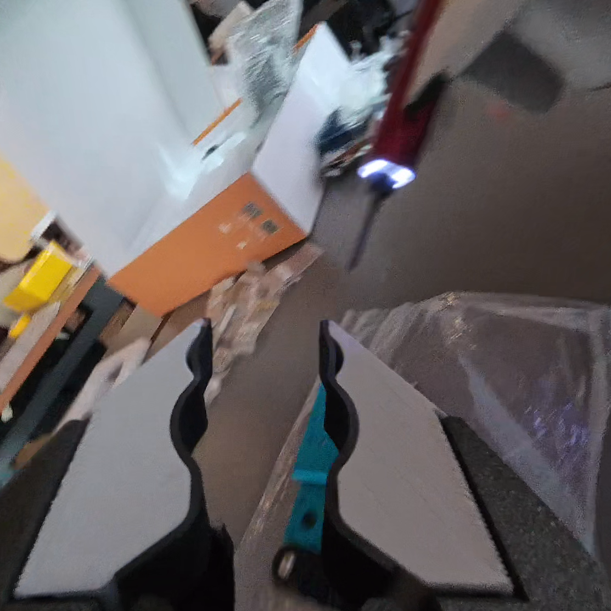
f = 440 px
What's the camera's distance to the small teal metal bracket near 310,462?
0.186 m
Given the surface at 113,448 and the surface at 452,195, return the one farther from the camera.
The surface at 452,195
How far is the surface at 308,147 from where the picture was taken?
0.509 m
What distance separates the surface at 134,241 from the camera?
0.586 m
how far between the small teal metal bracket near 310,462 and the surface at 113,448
0.121 m
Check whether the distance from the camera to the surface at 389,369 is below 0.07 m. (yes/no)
No
